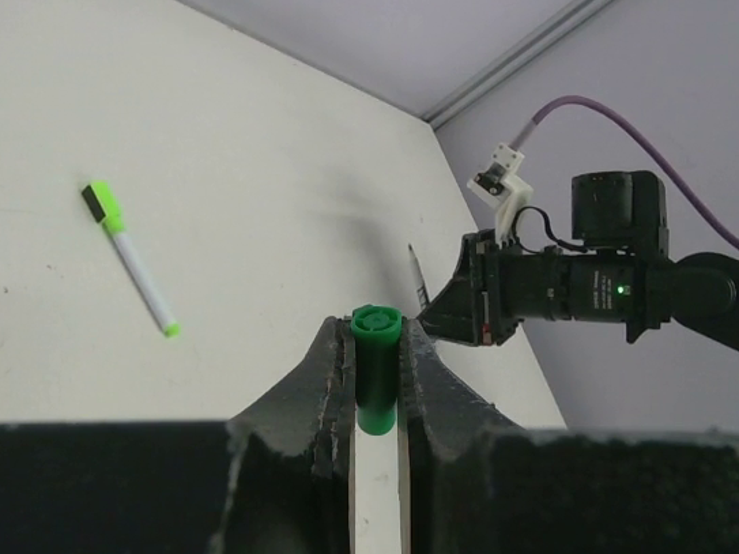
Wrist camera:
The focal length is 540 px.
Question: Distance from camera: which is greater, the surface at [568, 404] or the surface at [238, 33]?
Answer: The surface at [568, 404], I'd say.

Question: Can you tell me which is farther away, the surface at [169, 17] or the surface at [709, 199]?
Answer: The surface at [709, 199] lies farther out.

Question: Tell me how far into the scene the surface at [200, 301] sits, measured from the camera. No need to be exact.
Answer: It's 0.36 m away.

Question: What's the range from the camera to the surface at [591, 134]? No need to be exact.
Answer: Close to 0.75 m.

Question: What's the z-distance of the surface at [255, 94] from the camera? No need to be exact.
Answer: Close to 0.53 m.

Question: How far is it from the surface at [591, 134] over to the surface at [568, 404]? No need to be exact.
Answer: About 0.39 m apart.

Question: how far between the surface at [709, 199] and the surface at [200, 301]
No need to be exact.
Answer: Looks like 0.63 m.

